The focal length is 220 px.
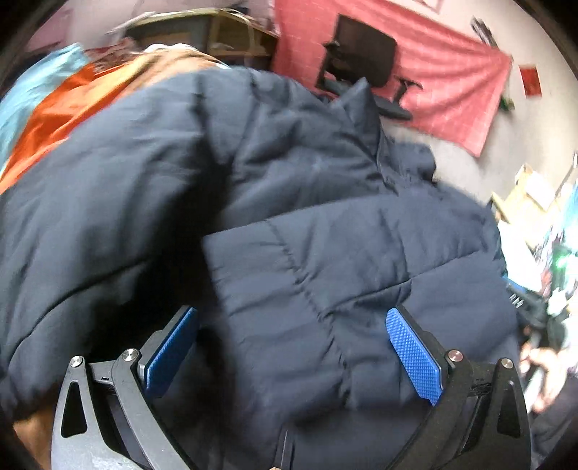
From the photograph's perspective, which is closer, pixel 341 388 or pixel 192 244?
pixel 341 388

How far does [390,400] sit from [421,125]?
1841 mm

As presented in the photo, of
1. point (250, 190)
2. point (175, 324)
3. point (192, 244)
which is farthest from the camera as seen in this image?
point (250, 190)

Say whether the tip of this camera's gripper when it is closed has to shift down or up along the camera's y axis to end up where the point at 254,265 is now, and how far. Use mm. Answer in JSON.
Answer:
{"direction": "up", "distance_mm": 22}

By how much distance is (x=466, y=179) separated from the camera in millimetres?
1514

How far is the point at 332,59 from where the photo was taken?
95.5 cm

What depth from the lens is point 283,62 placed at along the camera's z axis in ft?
3.59

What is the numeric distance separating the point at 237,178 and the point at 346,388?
15.4cm

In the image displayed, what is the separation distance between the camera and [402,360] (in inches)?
3.37

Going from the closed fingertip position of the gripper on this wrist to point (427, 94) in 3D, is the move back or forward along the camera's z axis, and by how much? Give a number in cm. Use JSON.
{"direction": "forward", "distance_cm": 98.4}

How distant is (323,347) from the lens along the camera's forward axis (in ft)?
0.34

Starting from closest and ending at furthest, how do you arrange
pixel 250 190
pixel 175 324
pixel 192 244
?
pixel 175 324 < pixel 192 244 < pixel 250 190

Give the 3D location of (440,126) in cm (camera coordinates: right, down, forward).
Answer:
(118.9, -92.9, 126.8)

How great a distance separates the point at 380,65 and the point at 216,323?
156.3 cm

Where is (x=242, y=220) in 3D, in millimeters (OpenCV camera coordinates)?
(-33, -16, 150)

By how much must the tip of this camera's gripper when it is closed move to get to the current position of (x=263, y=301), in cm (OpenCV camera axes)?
(-1.4, -0.3, -1.3)

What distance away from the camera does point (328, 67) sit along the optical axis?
1.01 m

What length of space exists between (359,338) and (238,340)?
0.211 feet

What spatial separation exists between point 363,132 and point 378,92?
135.6cm

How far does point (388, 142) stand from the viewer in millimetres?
262

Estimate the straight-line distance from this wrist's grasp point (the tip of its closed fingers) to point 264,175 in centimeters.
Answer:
9.5

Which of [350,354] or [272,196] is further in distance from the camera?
[272,196]

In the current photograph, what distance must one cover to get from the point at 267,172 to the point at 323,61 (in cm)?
115.2

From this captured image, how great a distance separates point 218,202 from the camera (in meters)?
0.15

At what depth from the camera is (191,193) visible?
0.12 m

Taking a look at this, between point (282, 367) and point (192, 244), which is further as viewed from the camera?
point (192, 244)

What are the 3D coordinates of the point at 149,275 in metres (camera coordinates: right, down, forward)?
(-0.080, 0.018, 0.107)
